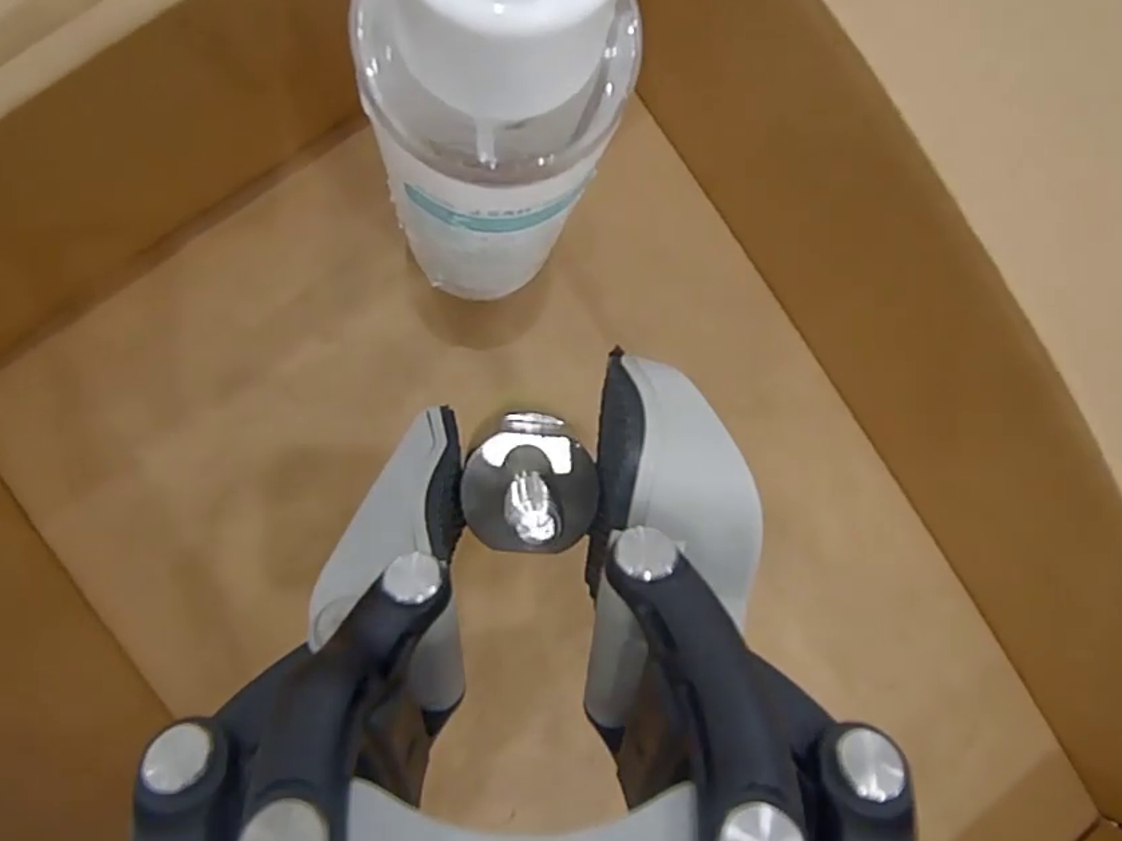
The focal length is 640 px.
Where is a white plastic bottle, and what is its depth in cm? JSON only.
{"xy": [494, 22], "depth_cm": 6.4}
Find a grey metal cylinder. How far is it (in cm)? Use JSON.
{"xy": [511, 463], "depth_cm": 11.1}
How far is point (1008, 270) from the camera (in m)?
0.12
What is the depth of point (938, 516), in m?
0.18
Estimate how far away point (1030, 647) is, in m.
0.18
